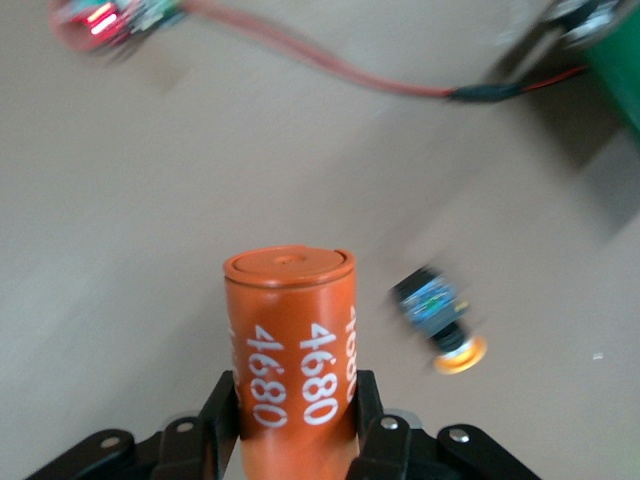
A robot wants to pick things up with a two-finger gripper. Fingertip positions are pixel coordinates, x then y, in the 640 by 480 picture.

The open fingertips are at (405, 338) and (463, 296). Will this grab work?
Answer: Yes

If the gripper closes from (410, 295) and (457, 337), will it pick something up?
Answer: No

